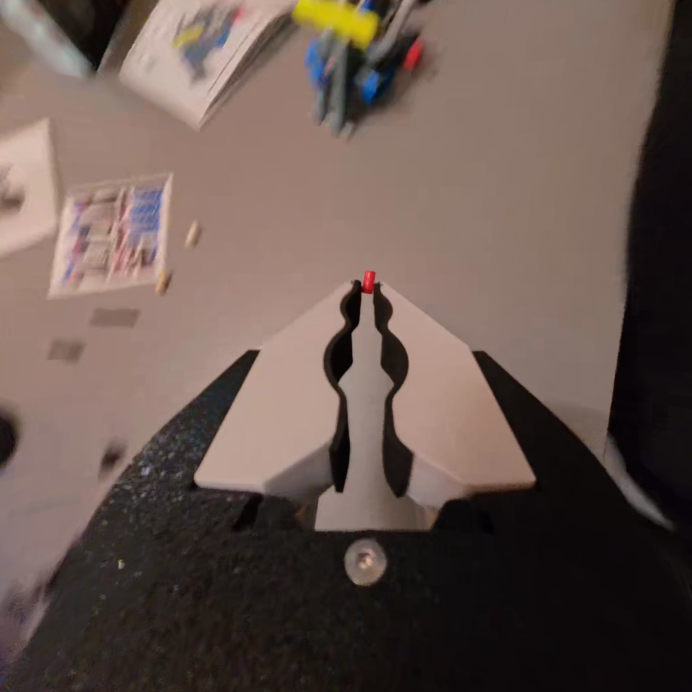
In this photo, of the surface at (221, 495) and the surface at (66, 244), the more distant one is the surface at (66, 244).
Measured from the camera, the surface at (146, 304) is 0.248 m away.
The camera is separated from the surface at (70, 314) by 0.256 m.
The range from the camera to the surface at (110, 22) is 0.298 m.
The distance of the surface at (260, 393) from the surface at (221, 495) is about 0.025 m.
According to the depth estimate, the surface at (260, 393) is 0.085 m from the camera.
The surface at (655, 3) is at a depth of 0.226 m.
